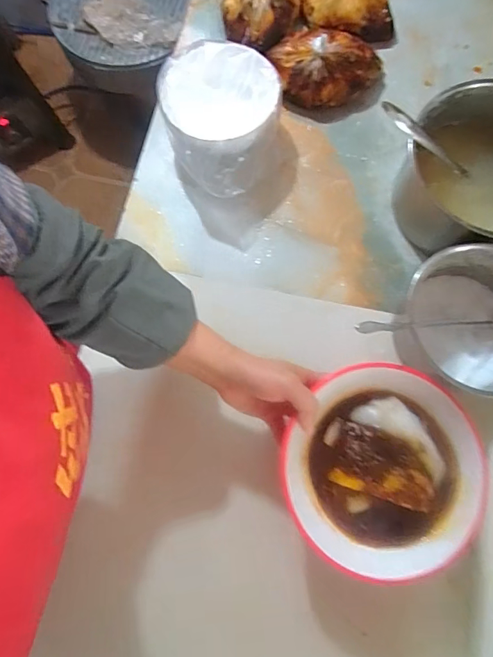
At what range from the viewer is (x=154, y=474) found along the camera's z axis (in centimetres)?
55.5

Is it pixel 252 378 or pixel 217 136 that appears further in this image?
pixel 217 136

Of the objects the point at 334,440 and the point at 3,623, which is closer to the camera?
the point at 3,623

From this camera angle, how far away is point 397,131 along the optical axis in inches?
24.77

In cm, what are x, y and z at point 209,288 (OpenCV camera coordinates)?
(-5.0, -5.7, 59.5)

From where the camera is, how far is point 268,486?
542 millimetres

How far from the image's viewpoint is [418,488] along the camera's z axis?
1.501 feet

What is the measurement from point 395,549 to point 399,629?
0.345ft

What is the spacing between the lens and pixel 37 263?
34.6 cm

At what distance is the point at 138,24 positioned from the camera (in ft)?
3.69

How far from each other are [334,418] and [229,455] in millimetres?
142

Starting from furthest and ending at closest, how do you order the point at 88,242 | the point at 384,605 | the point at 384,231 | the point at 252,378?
1. the point at 384,231
2. the point at 384,605
3. the point at 252,378
4. the point at 88,242

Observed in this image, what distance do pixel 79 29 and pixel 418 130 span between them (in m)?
1.15

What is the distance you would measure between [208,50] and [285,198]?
23.1 cm

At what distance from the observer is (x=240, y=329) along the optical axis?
610 mm

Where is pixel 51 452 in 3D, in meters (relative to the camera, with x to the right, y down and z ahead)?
(-0.119, 0.074, 0.283)

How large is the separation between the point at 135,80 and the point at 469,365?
1.14 metres

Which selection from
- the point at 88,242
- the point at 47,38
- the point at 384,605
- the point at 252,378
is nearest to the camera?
the point at 88,242

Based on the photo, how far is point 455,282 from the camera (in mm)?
559

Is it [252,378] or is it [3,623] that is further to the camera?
[252,378]

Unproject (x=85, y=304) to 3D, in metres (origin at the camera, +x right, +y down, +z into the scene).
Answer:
(-0.143, -0.024, 0.394)

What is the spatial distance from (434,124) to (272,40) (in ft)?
0.94

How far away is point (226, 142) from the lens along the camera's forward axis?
1.788 feet
